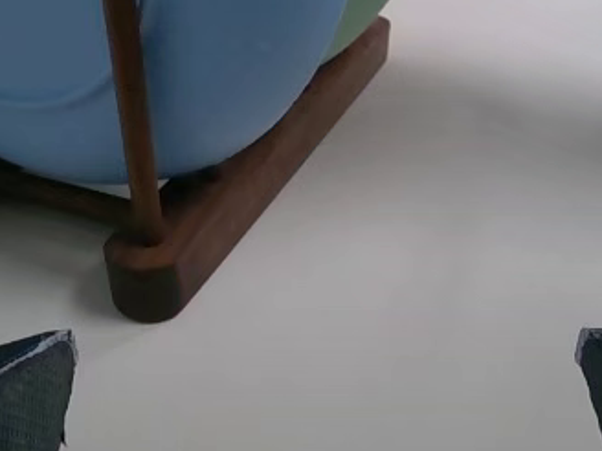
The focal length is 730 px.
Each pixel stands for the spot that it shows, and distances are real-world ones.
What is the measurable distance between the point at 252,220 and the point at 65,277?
66 millimetres

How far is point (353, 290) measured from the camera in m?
0.221

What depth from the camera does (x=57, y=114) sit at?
0.220 meters

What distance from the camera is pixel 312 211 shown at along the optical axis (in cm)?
25.7

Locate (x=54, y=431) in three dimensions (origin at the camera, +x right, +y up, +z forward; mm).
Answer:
(-32, -27, 90)

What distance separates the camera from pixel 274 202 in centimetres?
26.0

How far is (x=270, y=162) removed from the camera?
10.30 inches

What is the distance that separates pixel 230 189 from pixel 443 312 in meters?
0.080

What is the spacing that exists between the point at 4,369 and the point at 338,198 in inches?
7.65

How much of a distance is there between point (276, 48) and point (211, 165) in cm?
6.1

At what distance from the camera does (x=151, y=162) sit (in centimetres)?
20.5

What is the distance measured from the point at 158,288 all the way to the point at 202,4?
0.079m

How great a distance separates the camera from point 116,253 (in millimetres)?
209

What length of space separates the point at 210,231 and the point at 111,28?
7.2 centimetres

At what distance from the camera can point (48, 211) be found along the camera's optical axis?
255mm

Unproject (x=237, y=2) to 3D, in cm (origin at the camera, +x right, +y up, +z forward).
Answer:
(-1.6, 5.4, 18.0)

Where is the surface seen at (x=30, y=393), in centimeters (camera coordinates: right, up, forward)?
(-3.2, -2.0, 8.2)

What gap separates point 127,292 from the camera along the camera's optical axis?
0.677 feet
